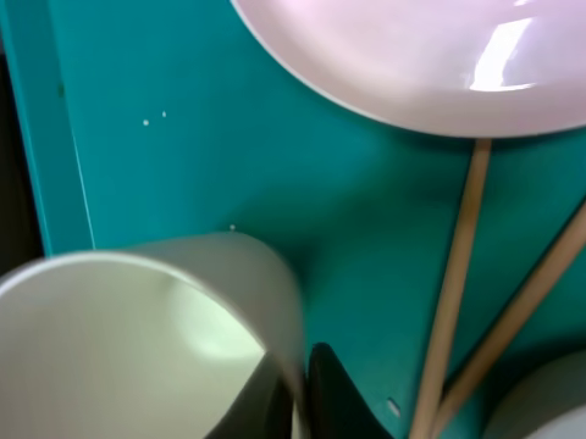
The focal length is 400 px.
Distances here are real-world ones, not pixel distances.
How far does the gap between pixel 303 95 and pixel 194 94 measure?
47 millimetres

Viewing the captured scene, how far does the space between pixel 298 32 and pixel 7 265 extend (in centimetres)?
16.6

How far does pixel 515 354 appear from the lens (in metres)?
0.134

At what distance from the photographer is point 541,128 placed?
10.5 centimetres

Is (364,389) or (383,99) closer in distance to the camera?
(383,99)

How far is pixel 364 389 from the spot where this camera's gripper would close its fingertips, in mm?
73

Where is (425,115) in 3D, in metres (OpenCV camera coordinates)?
(0.040, -0.031, 0.117)

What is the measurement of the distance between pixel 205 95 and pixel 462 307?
127mm

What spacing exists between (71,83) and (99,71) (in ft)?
0.057

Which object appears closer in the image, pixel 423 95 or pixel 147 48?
pixel 423 95

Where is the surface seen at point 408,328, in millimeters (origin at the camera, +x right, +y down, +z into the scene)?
(43, 40, 146)

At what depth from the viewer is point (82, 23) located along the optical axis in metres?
0.176

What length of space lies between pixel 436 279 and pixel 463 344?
25mm

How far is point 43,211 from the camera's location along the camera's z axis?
0.186 meters

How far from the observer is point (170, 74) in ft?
0.540

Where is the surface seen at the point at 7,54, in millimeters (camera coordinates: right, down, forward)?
(-127, -74, 178)

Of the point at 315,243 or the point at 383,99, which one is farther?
the point at 315,243

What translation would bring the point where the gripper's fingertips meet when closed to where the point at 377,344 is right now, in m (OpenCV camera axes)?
(0.031, 0.013, 0.055)

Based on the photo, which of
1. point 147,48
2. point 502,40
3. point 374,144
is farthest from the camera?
point 147,48

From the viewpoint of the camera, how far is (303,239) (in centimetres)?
15.5

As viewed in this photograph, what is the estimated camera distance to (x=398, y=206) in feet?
0.463

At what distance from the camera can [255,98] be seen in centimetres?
15.4

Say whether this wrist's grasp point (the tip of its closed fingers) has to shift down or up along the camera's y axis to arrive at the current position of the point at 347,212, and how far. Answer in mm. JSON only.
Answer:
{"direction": "up", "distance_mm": 37}

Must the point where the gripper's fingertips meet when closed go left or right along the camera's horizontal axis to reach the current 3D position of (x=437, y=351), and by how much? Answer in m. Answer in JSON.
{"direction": "right", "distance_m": 0.050}

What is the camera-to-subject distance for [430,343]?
14.2cm

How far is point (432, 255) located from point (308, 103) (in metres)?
0.071

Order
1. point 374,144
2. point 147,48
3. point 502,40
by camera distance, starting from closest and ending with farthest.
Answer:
point 502,40 < point 374,144 < point 147,48
